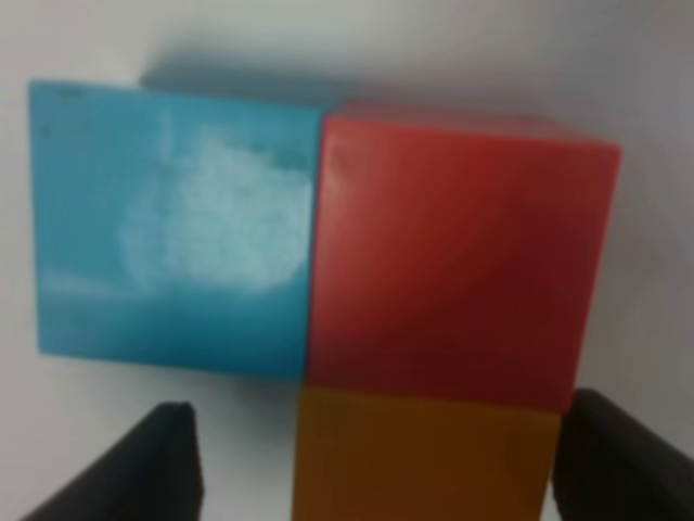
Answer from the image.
Q: If the image were wrongly displayed as its mirror image, which way would one look from the orange block near (382, 458) to find the light blue block near (175, 200), right or left?
A: right
Q: Between the claim that the orange block near (382, 458) is further left than the light blue block near (175, 200) and the claim that the light blue block near (175, 200) is further left than the orange block near (382, 458), which is mistaken, the first claim or the second claim?
A: the first claim
Q: Turn the image a quarter turn anticlockwise: which of the orange block near (382, 458) or the red block near (461, 230) is then nearer the left-hand edge?
A: the red block
Q: Cropping away the half of the image with the red block near (461, 230), which half would be kept, right or left?
A: left
